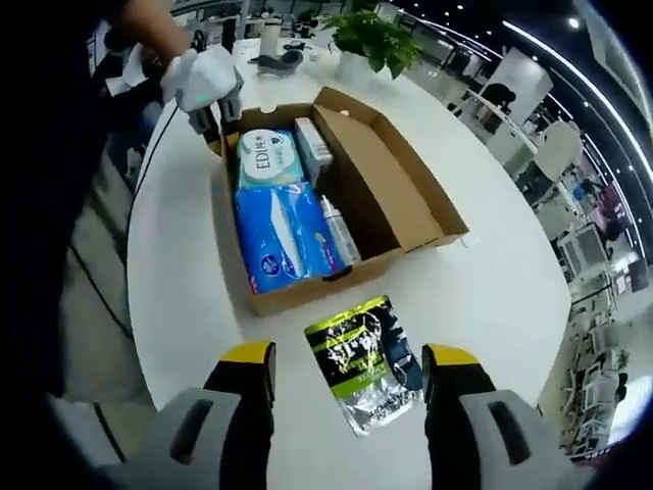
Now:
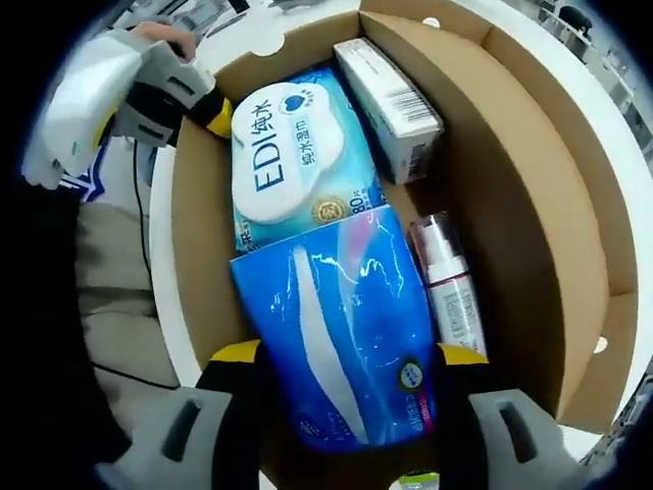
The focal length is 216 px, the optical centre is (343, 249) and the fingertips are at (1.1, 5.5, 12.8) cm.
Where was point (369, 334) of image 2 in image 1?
[303, 221]
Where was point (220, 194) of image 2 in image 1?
[227, 169]
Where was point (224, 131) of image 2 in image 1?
[234, 143]
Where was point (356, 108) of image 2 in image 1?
[297, 149]
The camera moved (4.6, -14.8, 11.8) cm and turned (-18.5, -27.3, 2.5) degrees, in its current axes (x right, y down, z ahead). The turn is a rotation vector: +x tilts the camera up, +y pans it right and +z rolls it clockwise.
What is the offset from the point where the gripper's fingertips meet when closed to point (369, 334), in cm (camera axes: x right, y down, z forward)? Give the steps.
In image 1: (303, 221)
Lens distortion: small
Without the rotation = (303, 221) rotated by (18.5, 27.3, -2.5) degrees = (407, 141)
Shift in y = 141 - 334 = -193 px
Pixels from centre = 141 - 249 = -108 px
Depth = (focal length * move down - pixels from centre * move ahead) / shift = (216 * (-14.8) - (-108) * 11.8) / (-193) = (-3196.8 - (-1274.4)) / (-193) = -1922.4 / (-193) = 10.0 cm
Right of the camera ≈ 1.3 cm
Down from the camera ≈ 4.2 cm
From the fingertips = (right, down, depth) - fingertips = (1.3, 4.2, 10.0) - (1.1, 5.5, 12.8) = (0.2, -1.3, -2.8) cm
Between the fingers? maybe
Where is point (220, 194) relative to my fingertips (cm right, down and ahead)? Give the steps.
In image 1: (227, 169)
Lens distortion: too large to triangulate
Estimated depth ≈ 13.3 cm
Right of the camera ≈ -8.8 cm
Down from the camera ≈ -3.9 cm
From the fingertips = (right, down, depth) - fingertips = (-8.8, -3.9, 13.3) - (1.1, 5.5, 12.8) = (-9.9, -9.4, 0.5) cm
Between the fingers? no
